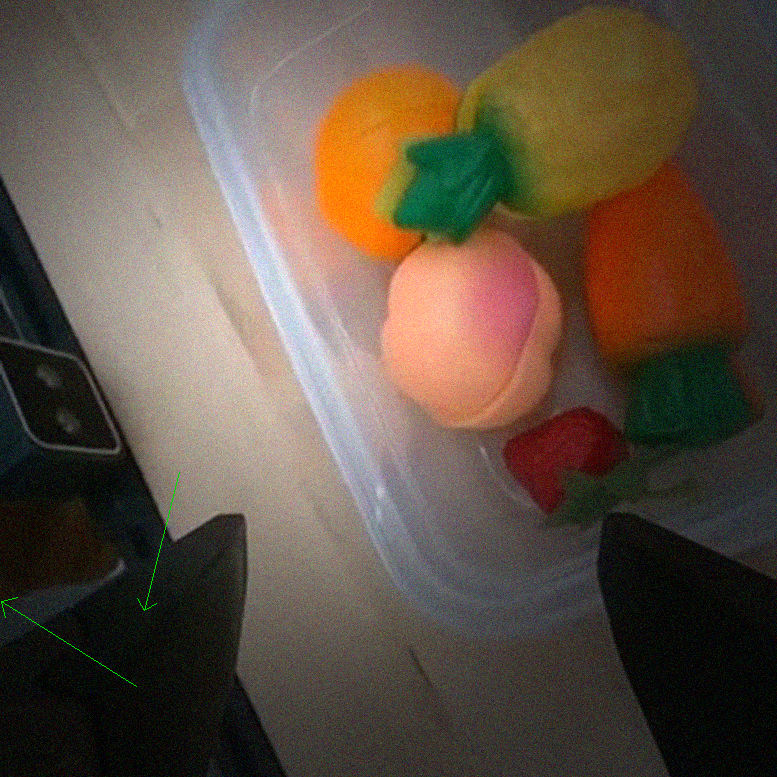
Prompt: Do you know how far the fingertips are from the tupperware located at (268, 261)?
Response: 9.7 centimetres.

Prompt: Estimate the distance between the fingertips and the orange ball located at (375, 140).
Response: 13.7 centimetres.

